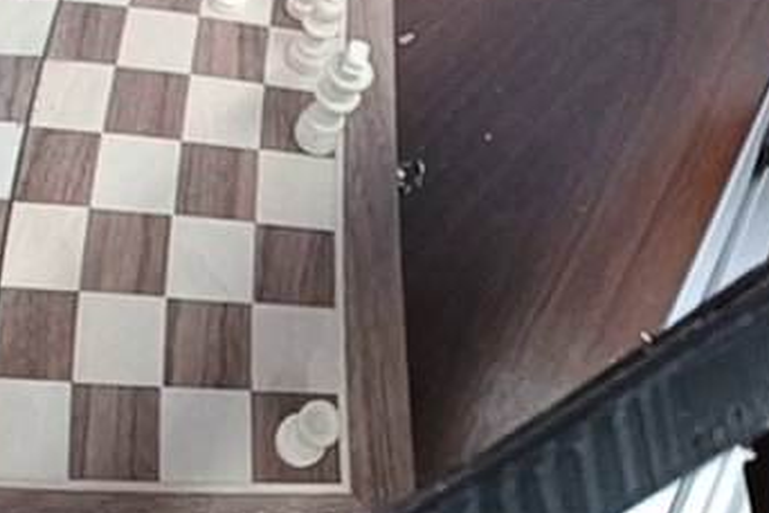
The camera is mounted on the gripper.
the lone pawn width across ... 1.7 cm
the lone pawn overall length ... 2.5 cm
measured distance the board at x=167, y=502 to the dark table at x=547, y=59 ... 29.0 cm
